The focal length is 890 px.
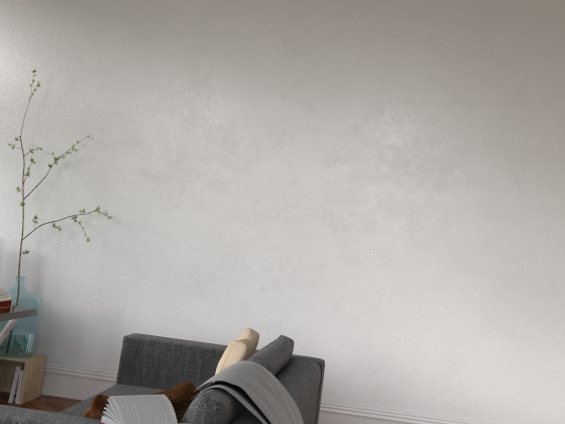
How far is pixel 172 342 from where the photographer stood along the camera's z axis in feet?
18.1

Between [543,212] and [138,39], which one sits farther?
[138,39]

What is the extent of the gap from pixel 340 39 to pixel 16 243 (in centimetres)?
286

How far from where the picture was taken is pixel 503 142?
20.9 ft

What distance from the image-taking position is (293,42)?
6.62 m

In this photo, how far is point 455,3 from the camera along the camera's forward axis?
647 cm

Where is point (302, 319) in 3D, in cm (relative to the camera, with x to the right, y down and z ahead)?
(15, 78, 652)

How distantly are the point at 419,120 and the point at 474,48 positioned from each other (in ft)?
2.18

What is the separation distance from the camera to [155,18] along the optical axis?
6759 mm

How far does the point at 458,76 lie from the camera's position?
21.2 ft

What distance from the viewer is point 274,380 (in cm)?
400

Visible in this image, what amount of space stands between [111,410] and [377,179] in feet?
12.2

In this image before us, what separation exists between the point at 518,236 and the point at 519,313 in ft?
1.79

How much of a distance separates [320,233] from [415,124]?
1055 mm

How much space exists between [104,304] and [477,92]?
10.3 feet

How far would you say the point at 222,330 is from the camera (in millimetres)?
6590

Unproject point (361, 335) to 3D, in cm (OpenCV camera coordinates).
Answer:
(57, 89, 646)

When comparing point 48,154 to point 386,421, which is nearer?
point 386,421

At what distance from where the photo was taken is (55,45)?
685 centimetres

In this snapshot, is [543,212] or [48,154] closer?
[543,212]

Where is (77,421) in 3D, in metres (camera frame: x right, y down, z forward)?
(-0.70, 0.72, 3.13)
